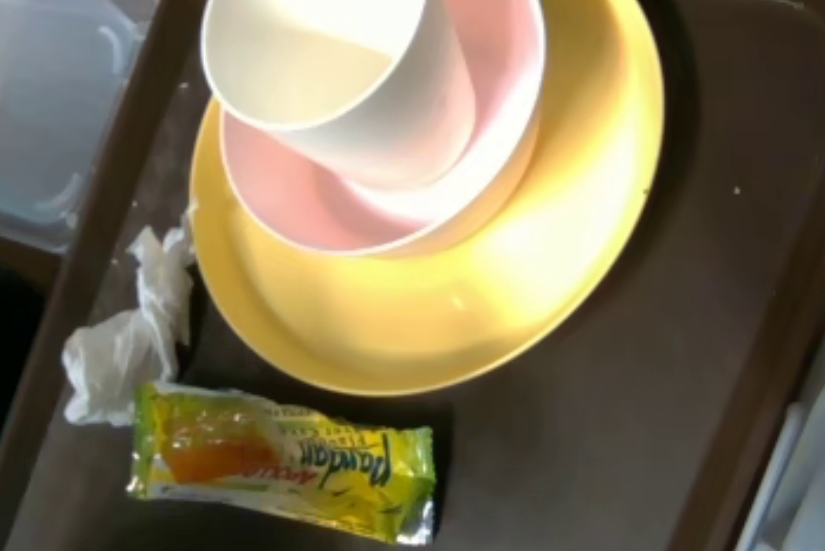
the green-and-yellow snack wrapper located at (239, 450) grip opening = 4.3 centimeters
more distant of the white cup located at (329, 41) / the green-and-yellow snack wrapper located at (239, 450) = the green-and-yellow snack wrapper
the plate located at (381, 325) camera range = 29.6 centimeters
distance from the green-and-yellow snack wrapper located at (239, 450) to the plate located at (381, 325) = 7.6 centimeters
